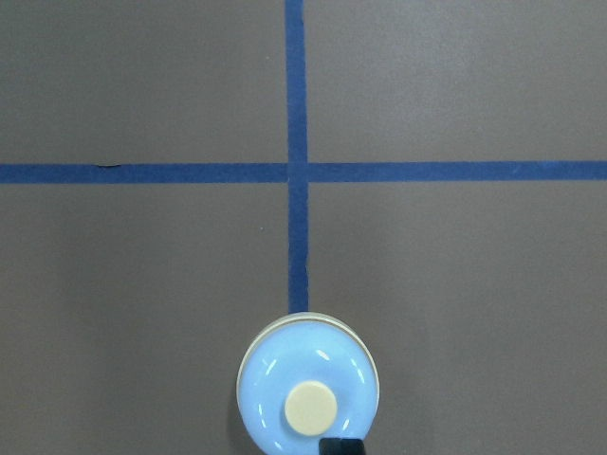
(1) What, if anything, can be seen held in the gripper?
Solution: Nothing that can be seen
(2) What's the camera depth reading for point <36, 246>, in cm? Leave out the unit.
Solution: 21.1
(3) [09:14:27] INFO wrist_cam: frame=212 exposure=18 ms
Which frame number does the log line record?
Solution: The log line records frame 212.
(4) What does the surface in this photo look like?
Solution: It is a plain grey surface marked with two crossing blue lines.
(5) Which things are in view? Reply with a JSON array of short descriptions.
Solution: ["round light blue object with a cream circle on it", "crossing blue lines", "small black part at the bottom edge"]
(6) what is distance between point <232, 58> and the spot near <308, 391>
(in cm) Leave out the unit.
Solution: 16.1
